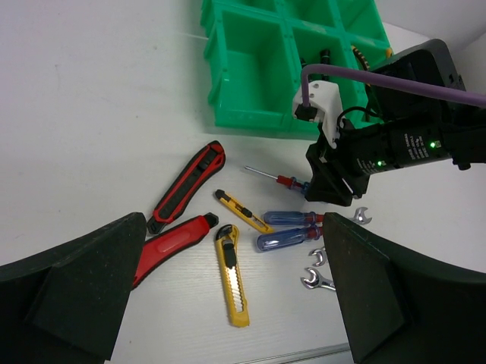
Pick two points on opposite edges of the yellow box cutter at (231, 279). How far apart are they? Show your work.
Real size ≈ 12.5 cm
Edge pixels: (225, 225), (237, 326)
Apparent size = sqrt((237 - 225)^2 + (326 - 225)^2) = 102 px
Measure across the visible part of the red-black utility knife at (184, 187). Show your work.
Real size ≈ 2.9 cm
Edge pixels: (175, 180), (193, 195)
Apparent size = sqrt((193 - 175)^2 + (195 - 180)^2) = 23 px
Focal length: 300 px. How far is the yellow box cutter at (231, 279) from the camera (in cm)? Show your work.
Depth = focal length * real size / apparent size = 300 * 12.5 / 102 = 36.8 cm
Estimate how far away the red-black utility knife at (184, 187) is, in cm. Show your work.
Depth = focal length * real size / apparent size = 300 * 2.9 / 23 = 37.8 cm
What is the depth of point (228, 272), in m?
0.377
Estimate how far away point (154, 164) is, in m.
0.397
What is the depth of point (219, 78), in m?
0.407
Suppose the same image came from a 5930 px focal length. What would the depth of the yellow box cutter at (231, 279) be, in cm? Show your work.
Depth = focal length * real size / apparent size = 5930 * 12.5 / 102 = 726.7 cm
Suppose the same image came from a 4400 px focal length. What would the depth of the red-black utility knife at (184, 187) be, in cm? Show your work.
Depth = focal length * real size / apparent size = 4400 * 2.9 / 23 = 554.8 cm
